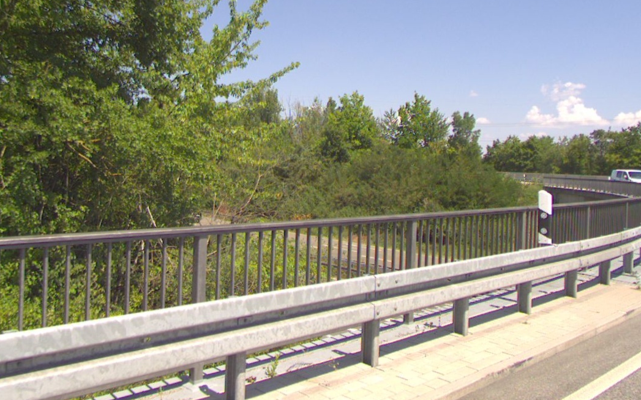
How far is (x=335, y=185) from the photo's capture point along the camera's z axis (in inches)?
2862

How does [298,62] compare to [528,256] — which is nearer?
[528,256]

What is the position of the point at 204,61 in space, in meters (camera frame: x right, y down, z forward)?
(-2.48, -2.87, 12.73)

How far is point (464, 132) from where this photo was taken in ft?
237

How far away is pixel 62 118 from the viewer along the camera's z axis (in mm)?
7372

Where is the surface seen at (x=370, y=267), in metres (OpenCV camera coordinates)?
(3.21, 4.32, 42.12)

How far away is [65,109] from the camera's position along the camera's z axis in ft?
25.7

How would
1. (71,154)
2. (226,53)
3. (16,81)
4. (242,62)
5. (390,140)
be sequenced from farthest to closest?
(390,140) → (242,62) → (226,53) → (71,154) → (16,81)

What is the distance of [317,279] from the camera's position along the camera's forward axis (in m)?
40.4

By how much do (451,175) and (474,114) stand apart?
9.01m

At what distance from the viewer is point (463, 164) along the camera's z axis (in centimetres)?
7018

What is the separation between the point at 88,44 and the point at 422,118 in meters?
70.6

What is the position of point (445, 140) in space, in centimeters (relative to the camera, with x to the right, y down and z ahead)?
(1493, -702, 7667)

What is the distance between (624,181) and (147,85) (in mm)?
43153

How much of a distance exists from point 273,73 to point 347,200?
59432 millimetres

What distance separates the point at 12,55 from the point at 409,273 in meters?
32.8

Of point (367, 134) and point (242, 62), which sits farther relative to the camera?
point (367, 134)

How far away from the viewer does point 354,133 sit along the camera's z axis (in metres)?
81.0

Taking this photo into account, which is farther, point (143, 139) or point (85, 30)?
point (85, 30)

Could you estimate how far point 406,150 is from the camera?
7293 cm

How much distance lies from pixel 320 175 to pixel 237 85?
61627mm

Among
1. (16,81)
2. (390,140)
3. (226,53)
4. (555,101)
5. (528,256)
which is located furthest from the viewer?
(390,140)

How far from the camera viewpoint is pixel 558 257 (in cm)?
700
